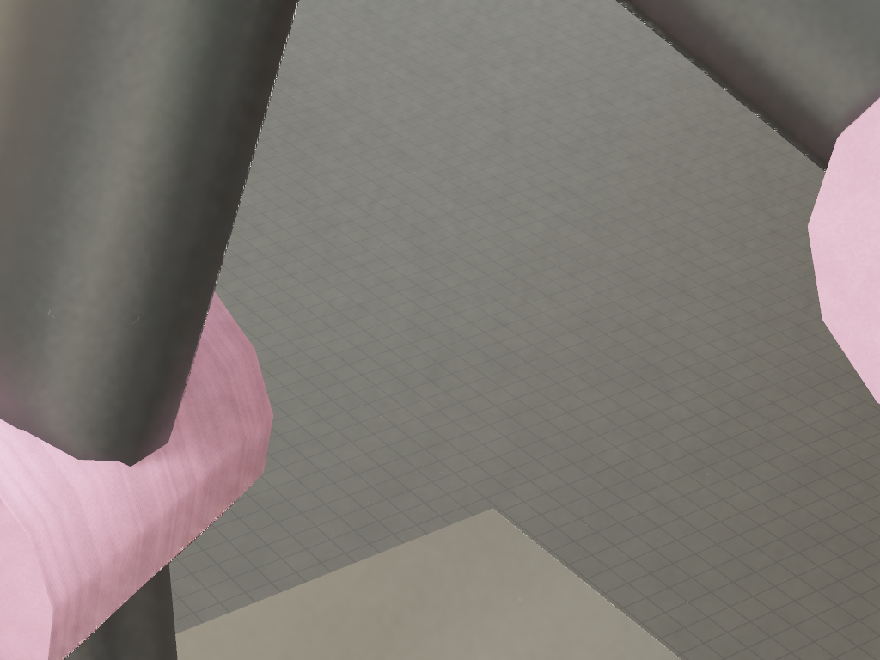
I need to know: is the spot at <812, 524> over 400 cm from the camera? True or false? Answer: False.
Depth-wise, the spot at <171, 621> or the spot at <198, 306>: which comes first? Answer: The spot at <198, 306>.
Would you say the spot at <21, 534> or the spot at <846, 41> is farther from the camera? Answer: The spot at <21, 534>.
Do you think the spot at <573, 620> or the spot at <271, 18> is closer to the camera? Answer: The spot at <271, 18>.
How far is the spot at <21, 534> away from the spot at <812, 524> in centimeters? Answer: 198.5 cm.
Based on this photo, what's the distance between the spot at <846, 41> and the spot at <171, 621> in centimeters? Answer: 27.4 cm.
